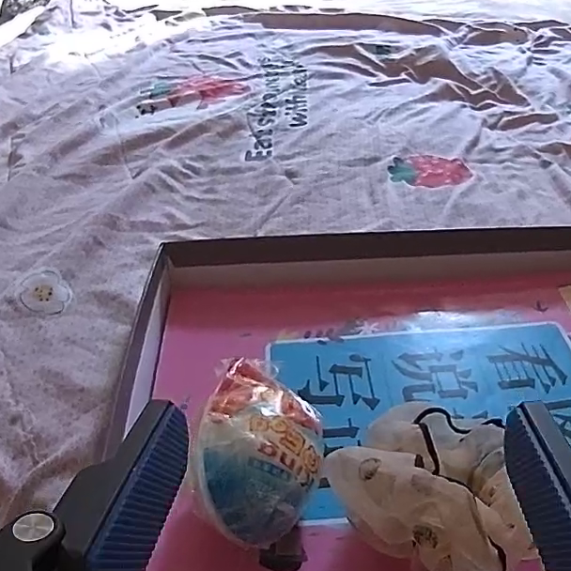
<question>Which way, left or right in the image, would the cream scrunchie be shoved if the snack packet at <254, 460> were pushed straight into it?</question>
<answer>Right.</answer>
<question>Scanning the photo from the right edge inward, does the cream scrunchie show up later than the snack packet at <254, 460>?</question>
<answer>No.</answer>
